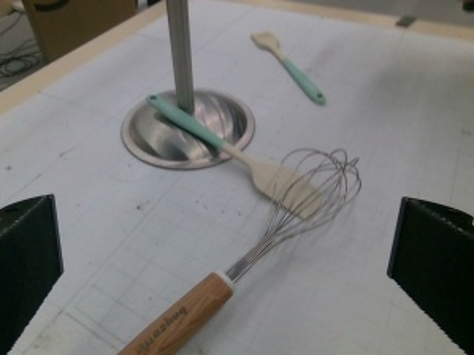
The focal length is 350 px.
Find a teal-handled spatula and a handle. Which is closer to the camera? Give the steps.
Teal-handled spatula: at (265, 40), depth ≈ 51.5 cm
Handle: at (172, 328), depth ≈ 21.2 cm
Comparison: 21.2 < 51.5
Answer: handle
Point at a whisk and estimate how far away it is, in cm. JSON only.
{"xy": [327, 170], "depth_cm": 32.9}
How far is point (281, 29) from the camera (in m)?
0.56
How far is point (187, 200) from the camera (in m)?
0.31
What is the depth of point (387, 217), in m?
0.29
